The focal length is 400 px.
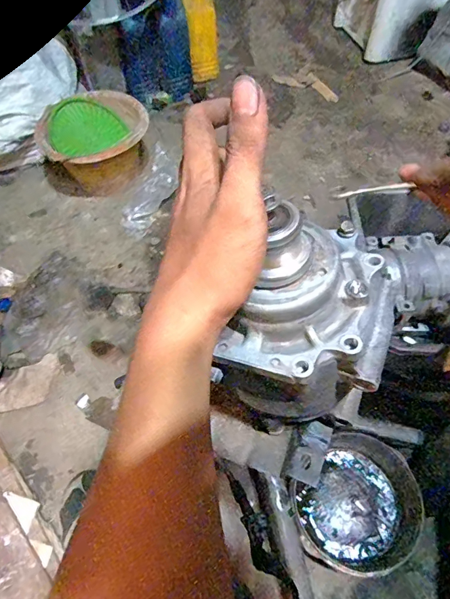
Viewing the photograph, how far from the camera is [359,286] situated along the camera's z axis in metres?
0.243

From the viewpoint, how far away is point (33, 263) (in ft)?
3.068

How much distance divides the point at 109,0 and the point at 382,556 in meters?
1.314

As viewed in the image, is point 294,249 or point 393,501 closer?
point 294,249

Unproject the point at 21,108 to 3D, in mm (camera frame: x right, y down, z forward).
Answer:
(-487, -457, 967)

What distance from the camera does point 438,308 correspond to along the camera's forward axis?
59.5 cm

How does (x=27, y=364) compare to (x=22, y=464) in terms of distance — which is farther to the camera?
(x=27, y=364)

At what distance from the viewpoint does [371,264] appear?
264 millimetres

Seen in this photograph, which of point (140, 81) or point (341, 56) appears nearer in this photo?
point (140, 81)

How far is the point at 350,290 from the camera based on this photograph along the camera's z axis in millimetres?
243

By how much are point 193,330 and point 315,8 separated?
1.723m

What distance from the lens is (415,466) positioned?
62.8 centimetres

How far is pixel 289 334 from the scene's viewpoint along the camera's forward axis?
0.793ft

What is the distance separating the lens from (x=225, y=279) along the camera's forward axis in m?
0.197

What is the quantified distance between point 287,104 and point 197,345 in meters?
1.261

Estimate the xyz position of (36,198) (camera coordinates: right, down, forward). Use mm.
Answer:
(-494, -266, 1061)

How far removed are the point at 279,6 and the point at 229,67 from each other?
55.2 centimetres

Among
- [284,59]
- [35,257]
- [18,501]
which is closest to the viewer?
[18,501]

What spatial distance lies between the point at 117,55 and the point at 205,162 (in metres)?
1.139

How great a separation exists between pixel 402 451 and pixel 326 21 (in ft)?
4.899

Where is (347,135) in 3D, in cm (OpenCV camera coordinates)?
(34.3, -45.6, 112.9)

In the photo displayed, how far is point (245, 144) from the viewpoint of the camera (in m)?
0.193

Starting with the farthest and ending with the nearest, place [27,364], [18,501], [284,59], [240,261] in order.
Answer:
[284,59]
[27,364]
[18,501]
[240,261]
